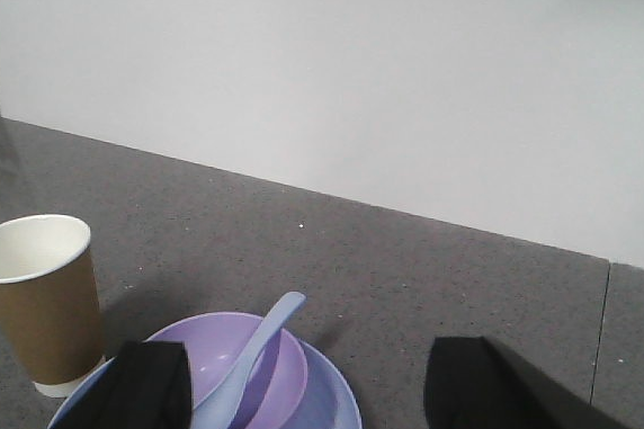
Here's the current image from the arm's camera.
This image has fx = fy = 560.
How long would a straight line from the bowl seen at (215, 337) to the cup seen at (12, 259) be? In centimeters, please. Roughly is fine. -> Approximately 17cm.
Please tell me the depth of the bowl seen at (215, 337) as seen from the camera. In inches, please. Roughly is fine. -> Approximately 18in.
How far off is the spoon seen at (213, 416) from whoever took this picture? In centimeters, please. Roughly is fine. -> Approximately 43cm.
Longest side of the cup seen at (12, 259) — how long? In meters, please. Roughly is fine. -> Approximately 0.14m.
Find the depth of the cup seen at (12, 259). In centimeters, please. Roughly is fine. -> Approximately 45cm.
